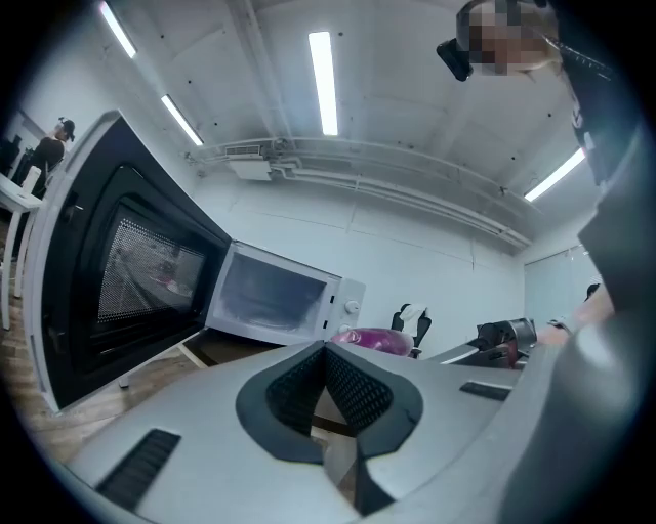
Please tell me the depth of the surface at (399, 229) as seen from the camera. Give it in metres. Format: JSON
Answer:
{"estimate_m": 2.54}
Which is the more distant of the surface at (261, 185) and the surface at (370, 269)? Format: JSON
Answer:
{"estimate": "surface at (261, 185)"}
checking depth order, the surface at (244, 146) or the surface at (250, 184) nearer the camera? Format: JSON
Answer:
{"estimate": "surface at (244, 146)"}
